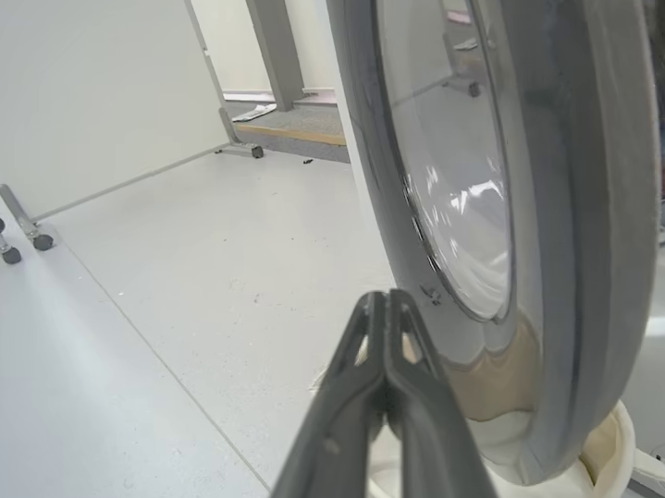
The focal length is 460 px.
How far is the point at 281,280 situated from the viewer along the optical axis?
1.241 meters

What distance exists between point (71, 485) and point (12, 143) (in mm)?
1675

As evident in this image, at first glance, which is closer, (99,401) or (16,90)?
(99,401)

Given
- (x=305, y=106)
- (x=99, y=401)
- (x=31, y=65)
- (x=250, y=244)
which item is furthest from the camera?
(x=305, y=106)

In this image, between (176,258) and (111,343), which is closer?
(111,343)

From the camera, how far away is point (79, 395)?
101.3cm

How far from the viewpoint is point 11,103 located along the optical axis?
1917 mm

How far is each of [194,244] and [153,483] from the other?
948mm

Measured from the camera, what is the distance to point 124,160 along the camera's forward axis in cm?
221.0

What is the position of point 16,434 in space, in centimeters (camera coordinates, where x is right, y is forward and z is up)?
(-61.3, 94.7, -36.2)

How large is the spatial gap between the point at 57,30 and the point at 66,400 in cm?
159.3

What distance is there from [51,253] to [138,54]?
0.934 metres

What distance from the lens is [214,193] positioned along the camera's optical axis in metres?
2.046

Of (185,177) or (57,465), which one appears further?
(185,177)

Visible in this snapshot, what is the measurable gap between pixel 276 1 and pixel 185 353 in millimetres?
1773

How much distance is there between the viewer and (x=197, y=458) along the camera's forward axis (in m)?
0.773

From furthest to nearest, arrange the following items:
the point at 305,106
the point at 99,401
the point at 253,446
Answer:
1. the point at 305,106
2. the point at 99,401
3. the point at 253,446

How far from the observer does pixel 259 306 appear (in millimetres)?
1158

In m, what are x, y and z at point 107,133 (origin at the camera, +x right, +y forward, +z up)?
(-1.001, 2.135, 0.518)

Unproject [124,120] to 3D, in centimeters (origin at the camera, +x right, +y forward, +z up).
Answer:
(-93.7, 215.3, 58.3)

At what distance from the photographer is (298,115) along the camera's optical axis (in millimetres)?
2358

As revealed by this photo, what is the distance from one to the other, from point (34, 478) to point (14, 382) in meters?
0.363

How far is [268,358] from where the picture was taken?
0.967 meters
